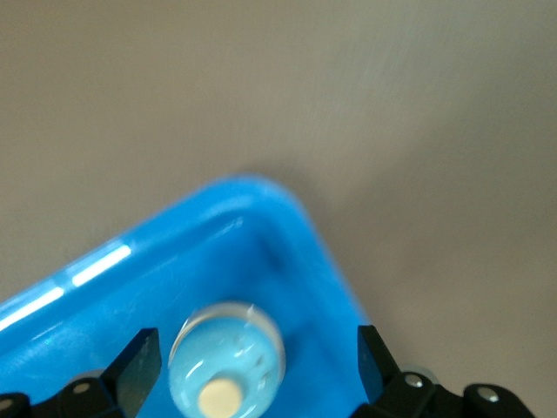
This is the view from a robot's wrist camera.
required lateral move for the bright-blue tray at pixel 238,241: Left.
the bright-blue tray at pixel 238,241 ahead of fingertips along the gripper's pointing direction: 3.9 cm.
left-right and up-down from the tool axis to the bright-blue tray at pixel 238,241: Left by 1.3 cm, up by 3.7 cm.
